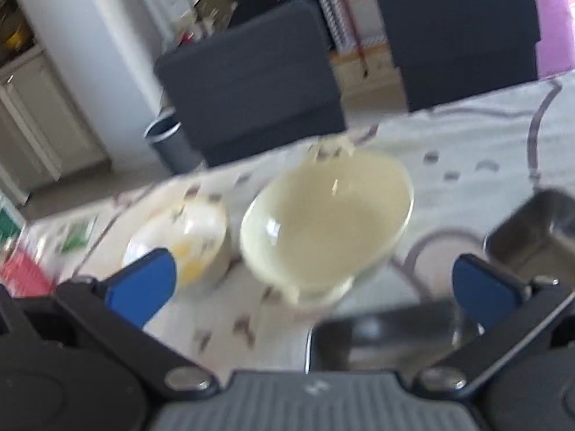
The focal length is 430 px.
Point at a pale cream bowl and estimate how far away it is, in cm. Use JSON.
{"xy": [327, 220], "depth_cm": 48.4}
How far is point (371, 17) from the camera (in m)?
2.01
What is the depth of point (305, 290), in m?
0.41
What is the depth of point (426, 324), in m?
0.34
